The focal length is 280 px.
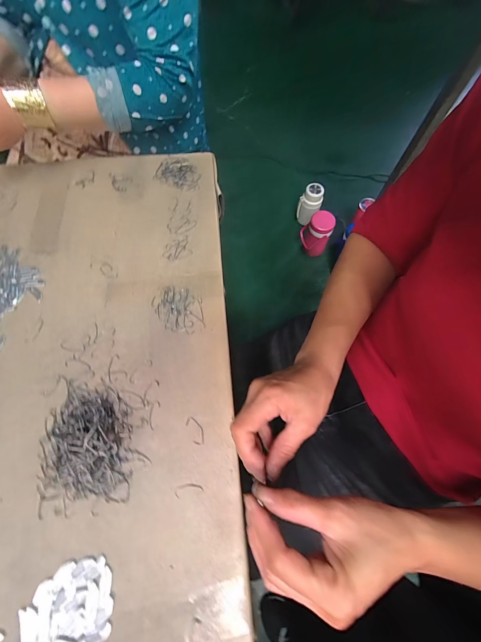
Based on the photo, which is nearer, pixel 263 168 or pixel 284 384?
pixel 284 384

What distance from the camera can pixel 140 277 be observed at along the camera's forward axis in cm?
44.1

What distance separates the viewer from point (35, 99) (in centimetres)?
39.4

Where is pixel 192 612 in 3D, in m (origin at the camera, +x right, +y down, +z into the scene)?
(-0.051, 0.310, 0.293)

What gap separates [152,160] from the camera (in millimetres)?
530

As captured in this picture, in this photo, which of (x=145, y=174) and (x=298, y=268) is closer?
(x=145, y=174)

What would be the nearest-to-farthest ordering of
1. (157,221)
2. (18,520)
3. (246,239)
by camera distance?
(18,520) → (157,221) → (246,239)

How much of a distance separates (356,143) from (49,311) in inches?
81.01

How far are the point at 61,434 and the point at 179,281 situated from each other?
0.846ft

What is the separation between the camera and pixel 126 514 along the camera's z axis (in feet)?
1.063

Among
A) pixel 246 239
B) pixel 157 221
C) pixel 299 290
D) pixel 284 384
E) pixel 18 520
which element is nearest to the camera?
pixel 284 384

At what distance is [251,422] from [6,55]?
768 millimetres

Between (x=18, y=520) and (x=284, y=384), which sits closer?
(x=284, y=384)

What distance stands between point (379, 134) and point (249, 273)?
53.89 inches

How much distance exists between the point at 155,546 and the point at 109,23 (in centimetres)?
73.2

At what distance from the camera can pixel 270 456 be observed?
24.9cm

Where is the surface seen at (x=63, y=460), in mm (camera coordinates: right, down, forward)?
(-212, 167, 330)

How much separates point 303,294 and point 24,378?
1100 mm

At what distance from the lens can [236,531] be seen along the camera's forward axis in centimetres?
31.8

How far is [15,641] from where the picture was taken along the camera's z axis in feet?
0.929

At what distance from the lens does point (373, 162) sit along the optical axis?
1.663m

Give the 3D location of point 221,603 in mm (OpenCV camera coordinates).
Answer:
(-20, 302, 294)

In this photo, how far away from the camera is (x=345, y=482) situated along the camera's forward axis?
38.3 cm
